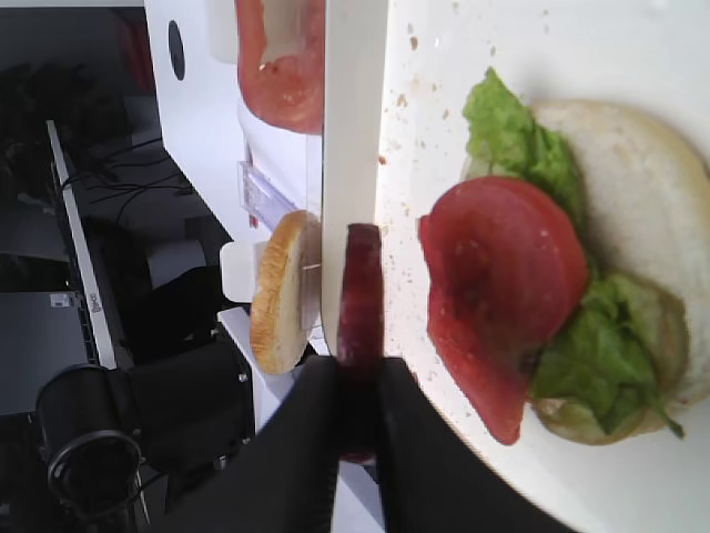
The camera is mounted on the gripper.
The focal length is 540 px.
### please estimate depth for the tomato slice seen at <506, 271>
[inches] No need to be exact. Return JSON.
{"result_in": 5}

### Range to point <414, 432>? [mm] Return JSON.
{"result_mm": 85}

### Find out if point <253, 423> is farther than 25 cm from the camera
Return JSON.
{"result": true}

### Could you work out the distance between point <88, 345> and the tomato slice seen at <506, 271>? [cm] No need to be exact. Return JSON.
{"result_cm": 98}

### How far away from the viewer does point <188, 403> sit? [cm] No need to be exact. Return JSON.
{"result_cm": 43}

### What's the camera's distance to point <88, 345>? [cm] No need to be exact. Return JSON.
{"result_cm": 96}

